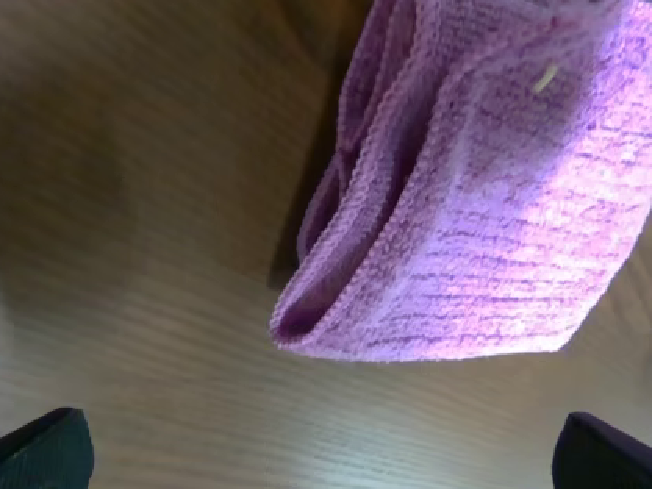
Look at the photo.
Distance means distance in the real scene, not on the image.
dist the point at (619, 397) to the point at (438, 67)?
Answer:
0.363 m
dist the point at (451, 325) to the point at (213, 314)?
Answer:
0.077 m
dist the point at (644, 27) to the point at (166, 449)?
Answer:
0.179 m
